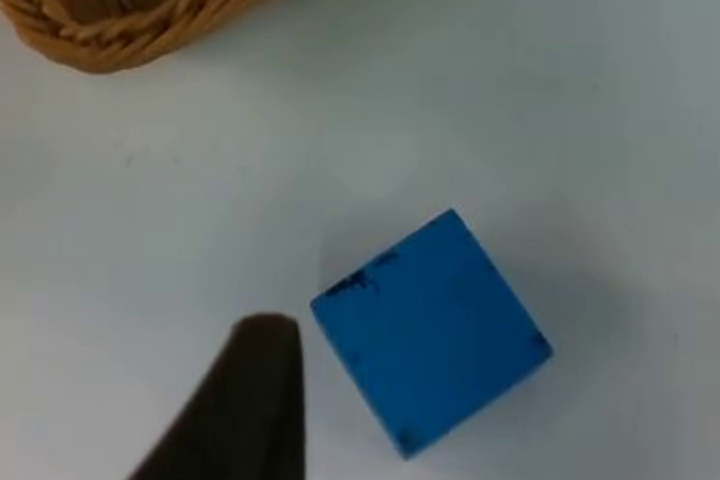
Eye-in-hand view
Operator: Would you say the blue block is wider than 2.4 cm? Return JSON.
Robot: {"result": true}
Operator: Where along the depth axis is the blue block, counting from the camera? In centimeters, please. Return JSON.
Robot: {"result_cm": 32.7}
